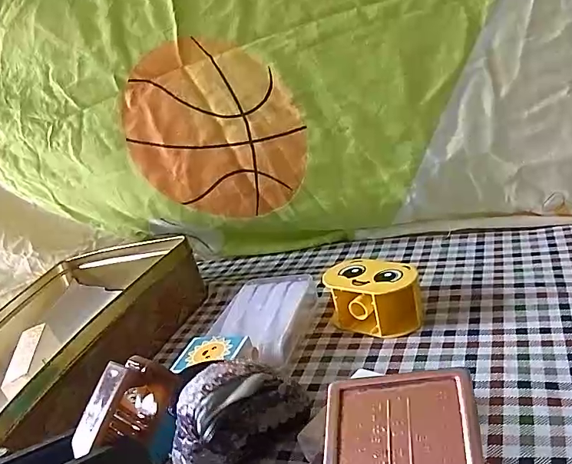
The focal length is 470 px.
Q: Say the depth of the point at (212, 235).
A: ~16.9 in
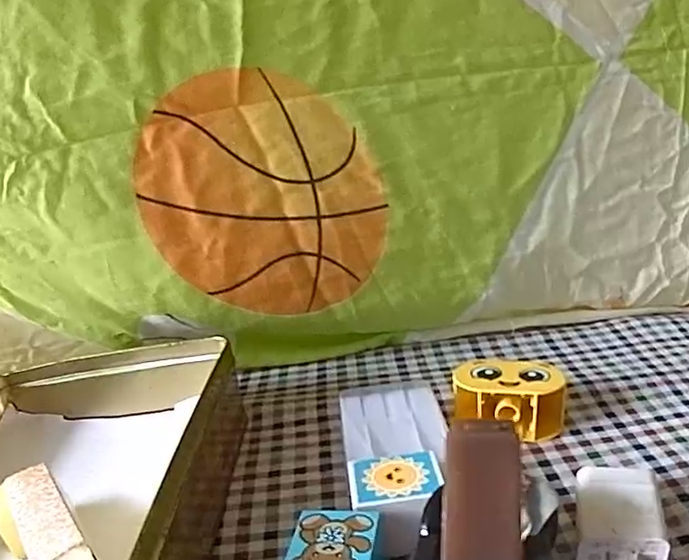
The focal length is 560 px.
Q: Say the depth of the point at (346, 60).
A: ~12.5 in
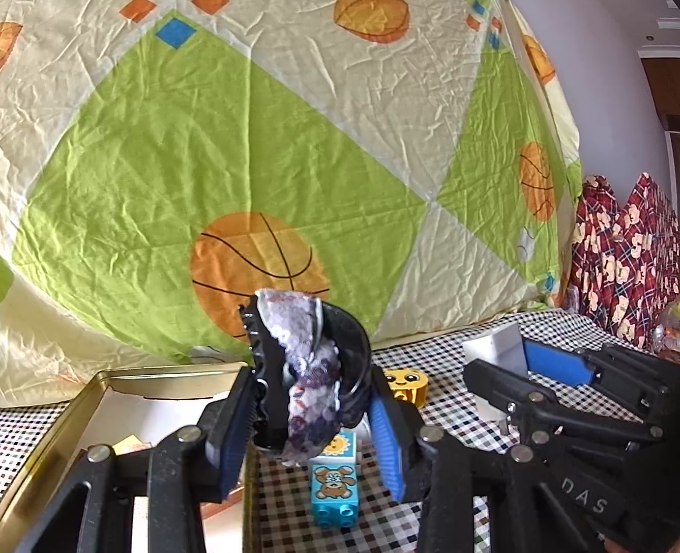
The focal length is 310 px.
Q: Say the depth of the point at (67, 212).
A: ~8.7 in
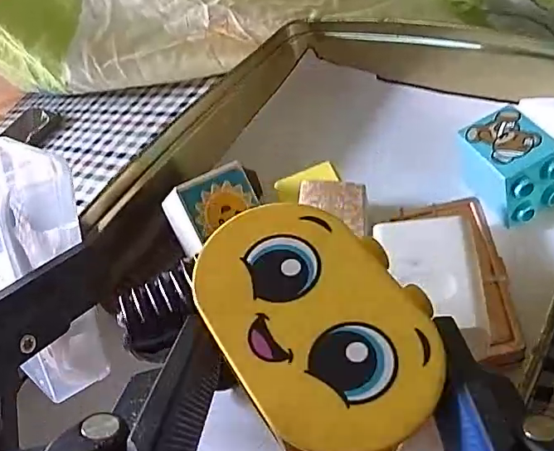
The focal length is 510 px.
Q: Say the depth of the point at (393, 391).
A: ~3.5 in
